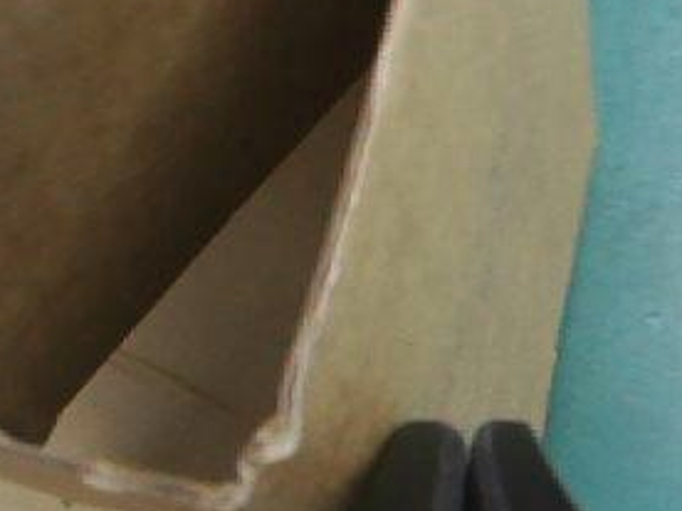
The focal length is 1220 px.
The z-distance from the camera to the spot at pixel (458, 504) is 0.102 m.
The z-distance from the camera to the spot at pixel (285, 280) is 0.288 m.
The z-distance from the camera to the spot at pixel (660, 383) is 0.264 m.
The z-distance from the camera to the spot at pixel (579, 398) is 0.268 m.
